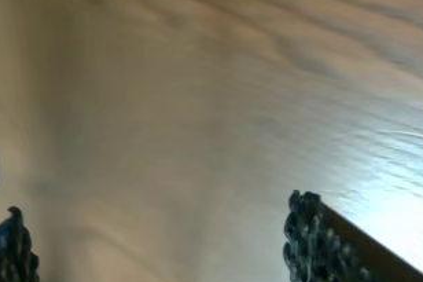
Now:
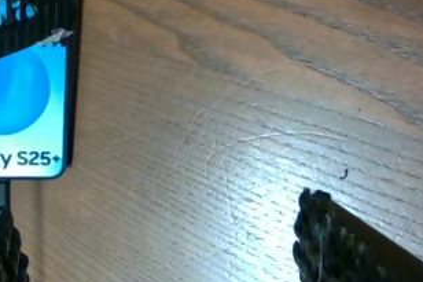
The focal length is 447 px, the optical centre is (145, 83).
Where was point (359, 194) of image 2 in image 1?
out of view
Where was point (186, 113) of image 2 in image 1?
[281, 110]
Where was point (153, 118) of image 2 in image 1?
[250, 114]
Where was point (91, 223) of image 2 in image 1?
[193, 208]
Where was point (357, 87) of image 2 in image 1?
out of view
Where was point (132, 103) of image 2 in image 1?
[231, 100]
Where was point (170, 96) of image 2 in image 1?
[267, 94]
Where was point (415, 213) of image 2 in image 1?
out of view
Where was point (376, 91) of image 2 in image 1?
out of view
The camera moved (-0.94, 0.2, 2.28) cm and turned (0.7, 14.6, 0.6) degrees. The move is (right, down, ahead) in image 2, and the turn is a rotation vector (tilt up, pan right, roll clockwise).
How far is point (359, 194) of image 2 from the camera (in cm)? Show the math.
Match in image 1: out of view, so can't triangulate
Estimated depth ≈ 17.1 cm
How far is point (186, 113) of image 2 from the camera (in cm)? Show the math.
Match in image 1: (281, 110)
Lens distortion: small
Without the rotation = (281, 110) rotated by (-0.7, -14.6, -0.6) degrees = (163, 113)
Parallax in x = 163 - 186 = -23 px
Pixels from centre = 163 - 145 = 18 px
Depth = (focal length · move right - pixels from centre · move ahead) / parallax = (447 · (-0.94) - 18 · 2.28) / (-23) = (-420.18 - 41.04) / (-23) = -461.22 / (-23) = 20.1 cm
